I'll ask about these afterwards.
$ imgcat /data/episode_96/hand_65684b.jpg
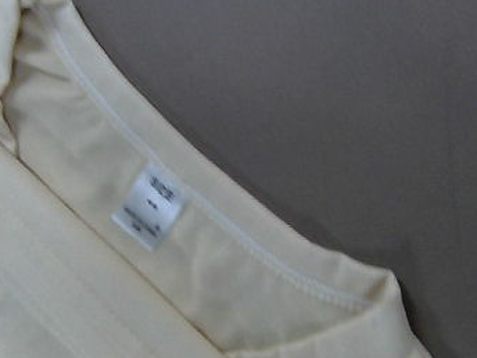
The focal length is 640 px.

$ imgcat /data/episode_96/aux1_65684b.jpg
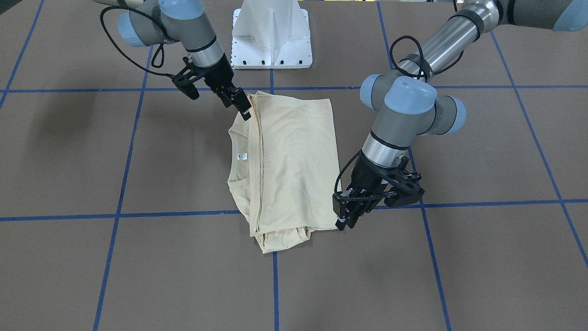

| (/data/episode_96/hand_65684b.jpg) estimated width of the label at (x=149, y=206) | 0.9 in. |
